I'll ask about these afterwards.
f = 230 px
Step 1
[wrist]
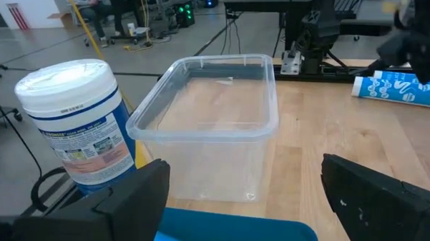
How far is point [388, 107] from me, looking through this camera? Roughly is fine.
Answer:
504 millimetres
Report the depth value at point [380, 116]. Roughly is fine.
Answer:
482 millimetres
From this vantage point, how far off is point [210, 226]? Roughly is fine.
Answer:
279 millimetres
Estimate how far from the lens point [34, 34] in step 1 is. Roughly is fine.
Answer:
5239 millimetres
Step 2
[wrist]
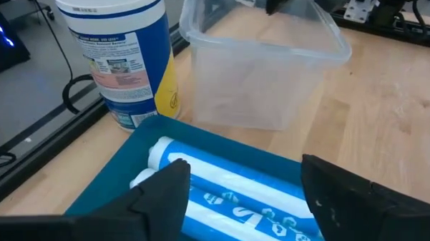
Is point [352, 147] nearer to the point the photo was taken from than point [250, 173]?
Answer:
no
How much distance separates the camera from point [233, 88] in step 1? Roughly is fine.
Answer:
484 millimetres
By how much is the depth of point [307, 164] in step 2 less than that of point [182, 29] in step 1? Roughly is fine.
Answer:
4550 millimetres
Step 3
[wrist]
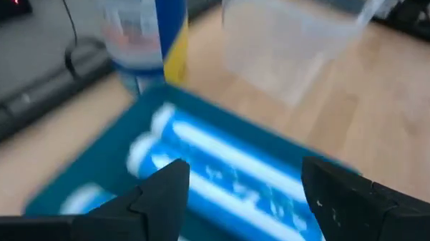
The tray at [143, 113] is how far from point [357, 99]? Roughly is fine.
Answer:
348 millimetres
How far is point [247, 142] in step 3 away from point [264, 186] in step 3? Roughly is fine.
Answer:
56 millimetres
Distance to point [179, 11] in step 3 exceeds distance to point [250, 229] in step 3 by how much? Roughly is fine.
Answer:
50 millimetres
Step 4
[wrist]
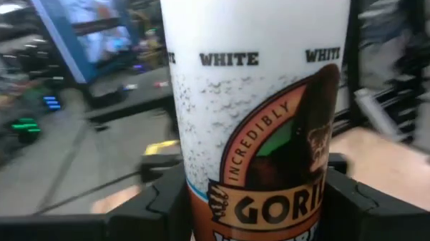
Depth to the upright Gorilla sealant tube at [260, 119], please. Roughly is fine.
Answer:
54 millimetres
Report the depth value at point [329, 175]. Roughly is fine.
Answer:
78 millimetres
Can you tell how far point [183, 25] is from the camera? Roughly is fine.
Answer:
54 millimetres
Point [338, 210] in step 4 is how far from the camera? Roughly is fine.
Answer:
66 millimetres
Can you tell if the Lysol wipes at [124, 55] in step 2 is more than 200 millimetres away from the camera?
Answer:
yes
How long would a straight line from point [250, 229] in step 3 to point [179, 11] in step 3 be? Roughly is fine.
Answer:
244 millimetres
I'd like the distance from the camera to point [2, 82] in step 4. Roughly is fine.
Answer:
4035 millimetres
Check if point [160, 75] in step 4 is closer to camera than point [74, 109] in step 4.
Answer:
yes
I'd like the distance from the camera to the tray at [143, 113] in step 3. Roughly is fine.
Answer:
279 millimetres
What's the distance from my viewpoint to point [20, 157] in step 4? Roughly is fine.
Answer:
3591 millimetres
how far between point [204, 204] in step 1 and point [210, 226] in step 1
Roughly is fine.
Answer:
83 millimetres
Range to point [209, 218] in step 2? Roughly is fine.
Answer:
236 millimetres
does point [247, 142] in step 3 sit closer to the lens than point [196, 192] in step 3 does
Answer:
no
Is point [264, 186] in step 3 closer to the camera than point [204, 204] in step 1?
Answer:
yes
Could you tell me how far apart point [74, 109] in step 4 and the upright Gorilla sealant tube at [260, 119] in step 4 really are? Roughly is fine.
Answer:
6120 millimetres
